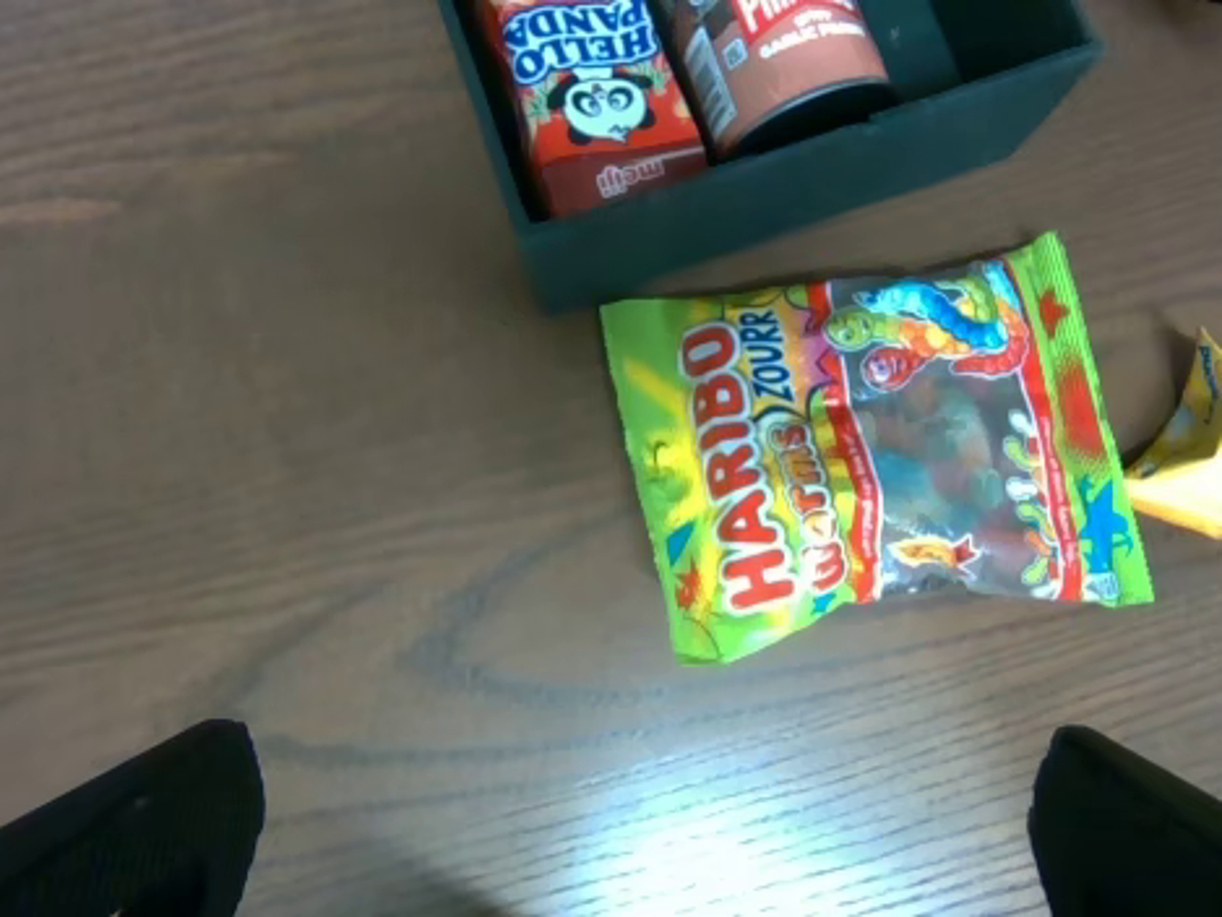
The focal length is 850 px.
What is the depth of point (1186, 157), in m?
0.347
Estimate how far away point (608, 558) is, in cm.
33.0
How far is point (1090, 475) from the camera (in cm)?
30.8
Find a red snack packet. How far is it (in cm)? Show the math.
Pixel: (613, 139)
Opposite edges: (519, 110), (668, 62)
Size in the image = √((668 - 519)² + (110 - 62)²) = 157 px
Real size ≈ 5.6 cm
Distance = focal length × real size / size in the image = 850 × 5.6 / 157 = 30.3 cm
